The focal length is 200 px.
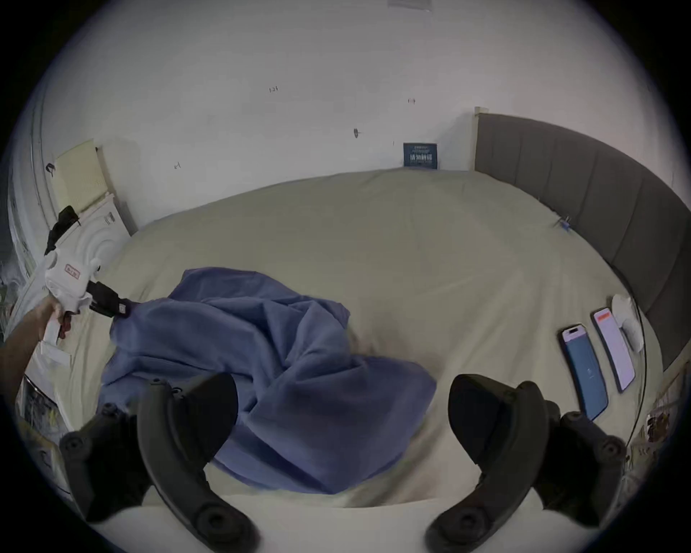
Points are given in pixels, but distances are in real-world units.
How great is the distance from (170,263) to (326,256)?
0.463m

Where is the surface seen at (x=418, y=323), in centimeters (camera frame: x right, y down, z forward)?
(9.0, 5.8, 24.0)

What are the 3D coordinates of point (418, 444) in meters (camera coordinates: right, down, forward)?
(0.068, 0.156, 0.140)

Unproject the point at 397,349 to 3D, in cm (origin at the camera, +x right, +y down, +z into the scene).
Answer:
(5.9, 8.3, 21.9)

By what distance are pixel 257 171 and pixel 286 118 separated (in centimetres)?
29.1

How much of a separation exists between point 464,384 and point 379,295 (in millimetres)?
196

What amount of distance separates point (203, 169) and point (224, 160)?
5.48 inches

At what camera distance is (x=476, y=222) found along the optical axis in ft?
1.278

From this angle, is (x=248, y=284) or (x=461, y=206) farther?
(x=461, y=206)

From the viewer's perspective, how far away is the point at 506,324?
0.696ft

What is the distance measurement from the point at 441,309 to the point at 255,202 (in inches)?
28.01

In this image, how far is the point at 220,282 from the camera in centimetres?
31.3

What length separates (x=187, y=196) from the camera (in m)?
0.887

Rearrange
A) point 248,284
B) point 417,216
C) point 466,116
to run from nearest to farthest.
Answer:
1. point 248,284
2. point 417,216
3. point 466,116

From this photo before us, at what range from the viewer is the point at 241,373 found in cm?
20.4

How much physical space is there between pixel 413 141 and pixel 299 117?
21.25 inches

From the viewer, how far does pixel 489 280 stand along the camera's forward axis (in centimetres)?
26.9

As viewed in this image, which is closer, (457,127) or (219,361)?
(219,361)

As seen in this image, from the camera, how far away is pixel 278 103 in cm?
65.9

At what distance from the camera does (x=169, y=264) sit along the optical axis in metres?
0.432

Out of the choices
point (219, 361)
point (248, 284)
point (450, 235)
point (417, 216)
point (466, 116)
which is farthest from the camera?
point (466, 116)

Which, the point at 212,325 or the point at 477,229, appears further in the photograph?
the point at 477,229

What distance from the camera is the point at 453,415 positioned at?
0.088 metres
